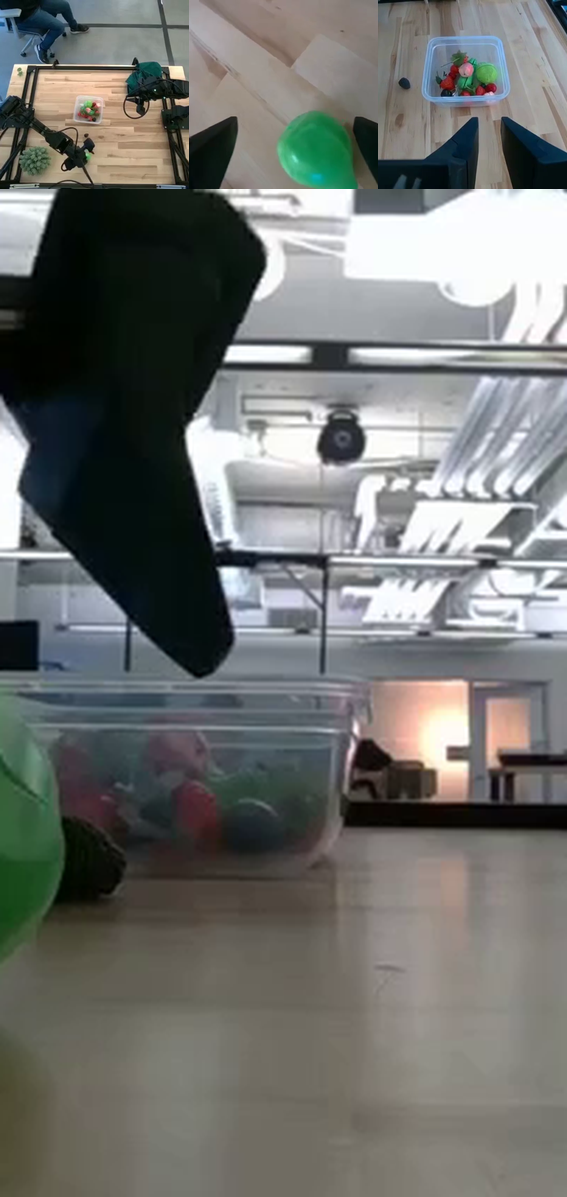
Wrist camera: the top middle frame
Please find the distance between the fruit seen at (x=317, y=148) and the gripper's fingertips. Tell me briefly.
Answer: The Euclidean distance from the gripper fingertips to the fruit seen at (x=317, y=148) is 2 cm.
